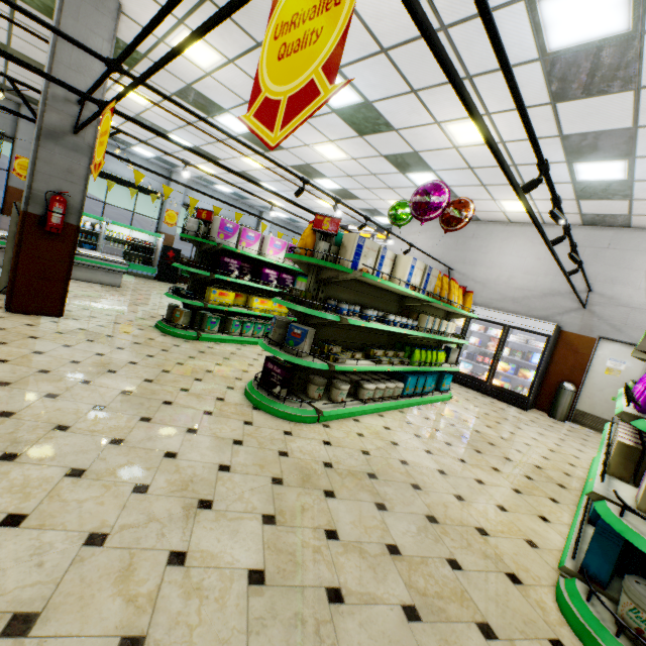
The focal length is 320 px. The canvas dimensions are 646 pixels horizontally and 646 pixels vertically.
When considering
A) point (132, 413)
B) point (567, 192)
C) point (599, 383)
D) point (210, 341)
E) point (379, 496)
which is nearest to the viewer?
point (379, 496)

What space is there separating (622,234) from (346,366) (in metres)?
8.49

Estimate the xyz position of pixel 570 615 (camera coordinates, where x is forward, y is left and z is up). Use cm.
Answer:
(201, -154, -182)

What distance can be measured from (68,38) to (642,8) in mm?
5629

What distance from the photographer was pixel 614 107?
4.38 meters

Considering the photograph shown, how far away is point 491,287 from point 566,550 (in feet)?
27.9

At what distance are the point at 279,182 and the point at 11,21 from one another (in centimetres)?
788

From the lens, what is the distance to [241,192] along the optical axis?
15203 millimetres

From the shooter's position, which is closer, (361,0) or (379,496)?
(379,496)

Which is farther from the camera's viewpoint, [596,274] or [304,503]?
[596,274]

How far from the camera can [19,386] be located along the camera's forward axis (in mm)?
3010

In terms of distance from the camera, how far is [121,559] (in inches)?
65.3

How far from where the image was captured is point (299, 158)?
9.21 m

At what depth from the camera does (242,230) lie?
6.68 meters

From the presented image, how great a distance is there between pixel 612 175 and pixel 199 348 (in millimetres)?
8170

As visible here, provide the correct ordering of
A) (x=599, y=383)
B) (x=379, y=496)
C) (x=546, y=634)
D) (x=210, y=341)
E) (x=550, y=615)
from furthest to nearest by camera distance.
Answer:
(x=599, y=383), (x=210, y=341), (x=379, y=496), (x=550, y=615), (x=546, y=634)

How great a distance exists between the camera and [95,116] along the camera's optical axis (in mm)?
3904

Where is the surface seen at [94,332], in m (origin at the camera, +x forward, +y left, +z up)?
(5.12, 3.63, -0.15)

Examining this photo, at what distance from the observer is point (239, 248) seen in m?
6.73

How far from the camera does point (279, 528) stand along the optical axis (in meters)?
2.15

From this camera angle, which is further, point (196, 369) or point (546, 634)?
point (196, 369)

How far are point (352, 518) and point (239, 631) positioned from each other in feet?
3.75

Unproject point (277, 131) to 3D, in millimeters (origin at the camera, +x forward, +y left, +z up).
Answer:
(1280, 182, 758)
